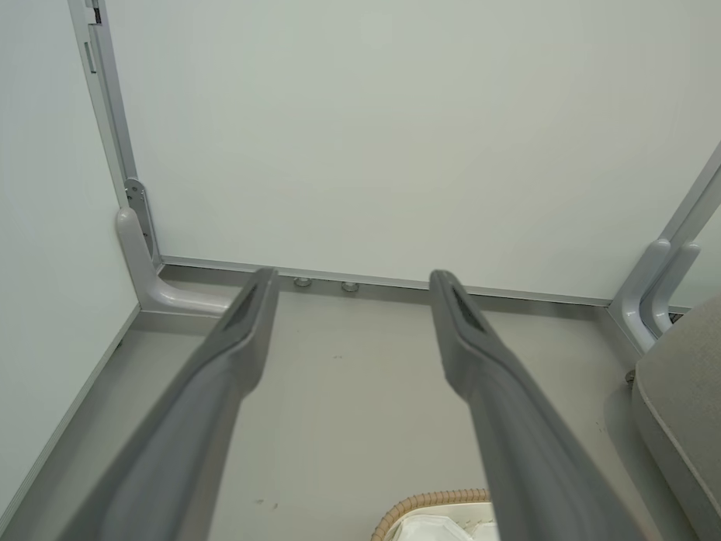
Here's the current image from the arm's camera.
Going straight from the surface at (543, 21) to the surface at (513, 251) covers thirty-seven centimetres.
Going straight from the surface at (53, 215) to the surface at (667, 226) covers ninety-two centimetres.
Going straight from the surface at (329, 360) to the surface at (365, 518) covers twenty-five centimetres.
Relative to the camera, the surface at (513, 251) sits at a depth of seventy-one centimetres.
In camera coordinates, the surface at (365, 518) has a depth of forty-eight centimetres.
